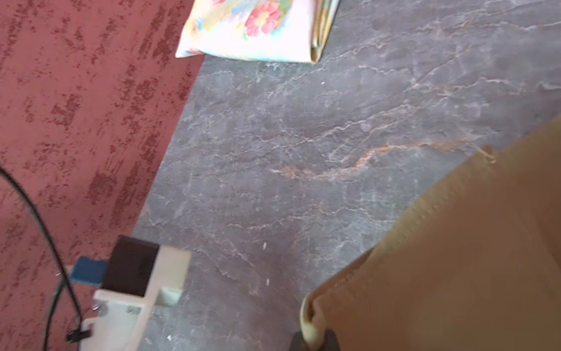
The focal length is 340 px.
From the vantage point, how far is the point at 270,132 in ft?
1.12

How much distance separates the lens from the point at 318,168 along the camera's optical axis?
0.947ft

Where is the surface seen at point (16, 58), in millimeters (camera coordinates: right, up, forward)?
(-294, 124, 399)

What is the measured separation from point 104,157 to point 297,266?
1.125 ft

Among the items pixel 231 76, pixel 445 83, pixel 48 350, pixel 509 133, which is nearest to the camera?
pixel 509 133

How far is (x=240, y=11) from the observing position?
0.38 m

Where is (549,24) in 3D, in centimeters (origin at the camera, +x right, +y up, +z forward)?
(17.0, 8.9, 19.5)

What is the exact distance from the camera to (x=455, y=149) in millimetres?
215

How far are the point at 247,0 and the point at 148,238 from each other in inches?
11.53

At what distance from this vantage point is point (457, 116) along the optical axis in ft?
0.72

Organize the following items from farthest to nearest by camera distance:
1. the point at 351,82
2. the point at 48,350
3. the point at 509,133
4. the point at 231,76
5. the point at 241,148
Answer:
the point at 48,350 → the point at 231,76 → the point at 241,148 → the point at 351,82 → the point at 509,133

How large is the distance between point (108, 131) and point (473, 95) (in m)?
0.45

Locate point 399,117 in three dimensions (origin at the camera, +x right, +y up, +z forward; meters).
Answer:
(0.092, 0.042, 0.250)

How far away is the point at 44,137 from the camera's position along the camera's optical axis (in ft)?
1.43

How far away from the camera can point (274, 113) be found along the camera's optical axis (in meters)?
0.35

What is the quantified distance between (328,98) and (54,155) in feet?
1.17

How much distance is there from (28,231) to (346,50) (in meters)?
0.43

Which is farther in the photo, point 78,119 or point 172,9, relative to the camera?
point 172,9

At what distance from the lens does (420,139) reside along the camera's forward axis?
23.4cm

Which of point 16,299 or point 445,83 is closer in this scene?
point 445,83

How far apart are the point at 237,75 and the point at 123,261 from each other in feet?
0.87

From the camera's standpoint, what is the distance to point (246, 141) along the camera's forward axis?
0.36 m

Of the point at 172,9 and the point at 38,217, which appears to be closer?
the point at 38,217
